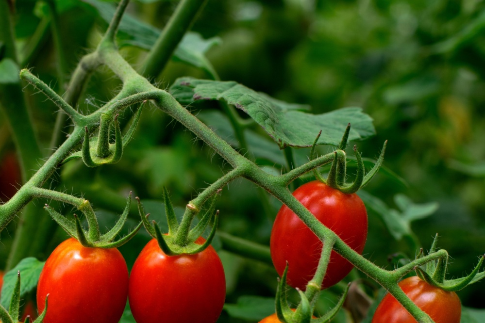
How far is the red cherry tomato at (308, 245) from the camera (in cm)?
62.4
